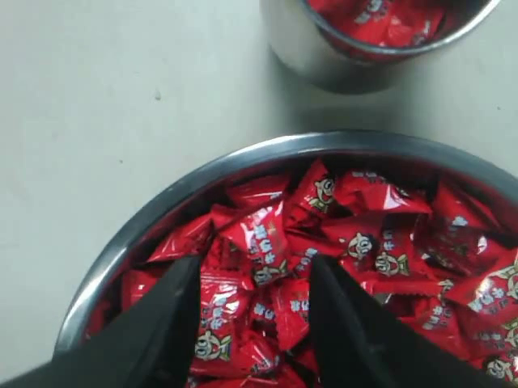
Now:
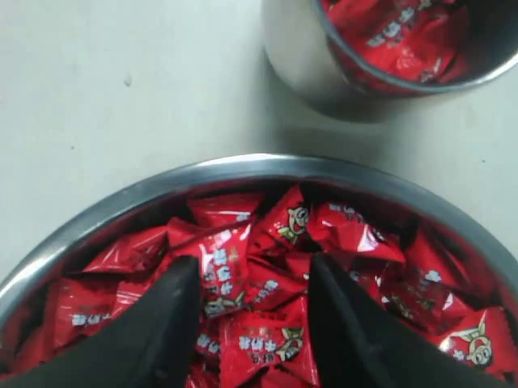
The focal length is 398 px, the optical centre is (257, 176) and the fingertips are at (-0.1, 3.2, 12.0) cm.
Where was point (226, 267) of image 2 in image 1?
[266, 240]
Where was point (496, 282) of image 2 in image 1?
out of view
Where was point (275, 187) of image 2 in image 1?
[300, 164]
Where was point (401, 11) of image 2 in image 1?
out of view
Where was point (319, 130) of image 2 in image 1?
[333, 106]
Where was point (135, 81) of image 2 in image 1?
[164, 95]
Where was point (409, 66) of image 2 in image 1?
[400, 33]
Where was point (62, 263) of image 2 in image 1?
[128, 259]
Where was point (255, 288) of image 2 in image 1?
[297, 256]
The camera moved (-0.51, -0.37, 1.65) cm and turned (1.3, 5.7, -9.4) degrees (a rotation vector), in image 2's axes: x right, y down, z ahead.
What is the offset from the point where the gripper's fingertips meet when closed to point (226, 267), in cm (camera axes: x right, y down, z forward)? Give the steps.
In image 1: (266, 240)
Lens distortion: small
Corrected for the turn = (266, 240) rotated by (-1.3, -5.7, 9.4) degrees = (215, 247)
Disparity in y = 247 − 267 = -20 px
Pixels from centre = 247 − 176 = 71 px
Depth = (focal length × move down − pixels from centre × move ahead) / disparity = (398 × (-0.37) − 71 × 1.65) / (-20) = (-147.26 − 117.15) / (-20) = -264.41 / (-20) = 13.2 cm
Right of the camera = (x − centre x) × depth / focal length = (226 − 257) × 13.2 / 398 = -1.0 cm
Down from the camera = (y − centre y) × depth / focal length = (267 − 176) × 13.2 / 398 = 3.0 cm
Offset = (right, down, depth) − fingertips = (-1.0, 3.0, 13.2) − (-0.1, 3.2, 12.0) = (-0.9, -0.2, 1.2) cm
Would closing now pinch that exact spot? maybe
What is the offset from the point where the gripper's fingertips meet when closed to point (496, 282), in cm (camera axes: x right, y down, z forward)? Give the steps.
In image 1: out of view, so can't triangulate
Depth ≈ 14.7 cm
Right of the camera = (x − centre x) × depth / focal length = (496 − 257) × 14.7 / 398 = 8.8 cm
Down from the camera = (y − centre y) × depth / focal length = (282 − 176) × 14.7 / 398 = 3.9 cm
Offset = (right, down, depth) − fingertips = (8.8, 3.9, 14.7) − (-0.1, 3.2, 12.0) = (8.9, 0.7, 2.7) cm
Would closing now pinch that exact spot? no
